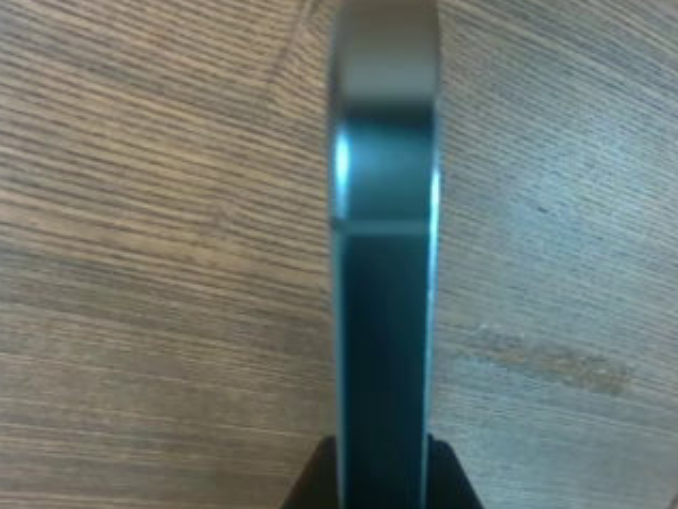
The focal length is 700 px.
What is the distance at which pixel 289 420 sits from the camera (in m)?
0.243

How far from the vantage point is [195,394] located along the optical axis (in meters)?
0.227

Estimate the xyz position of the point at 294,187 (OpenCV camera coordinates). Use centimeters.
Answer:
(-1.3, -2.0, 20.4)

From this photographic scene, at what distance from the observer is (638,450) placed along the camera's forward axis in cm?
31.0

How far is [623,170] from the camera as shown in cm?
23.6

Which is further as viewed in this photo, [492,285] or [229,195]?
[492,285]

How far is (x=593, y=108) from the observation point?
0.726ft

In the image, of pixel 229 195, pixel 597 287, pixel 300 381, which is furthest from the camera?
pixel 597 287

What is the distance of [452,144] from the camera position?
0.213 m

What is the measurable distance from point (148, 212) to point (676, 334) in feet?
0.716

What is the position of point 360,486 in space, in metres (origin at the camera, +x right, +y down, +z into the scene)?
(0.002, 0.023, 0.069)

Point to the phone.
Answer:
[386,251]

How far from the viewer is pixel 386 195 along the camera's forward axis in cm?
5.7

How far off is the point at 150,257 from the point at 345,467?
0.476 ft

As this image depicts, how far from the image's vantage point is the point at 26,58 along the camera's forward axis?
0.170 m

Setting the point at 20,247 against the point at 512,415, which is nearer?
the point at 20,247
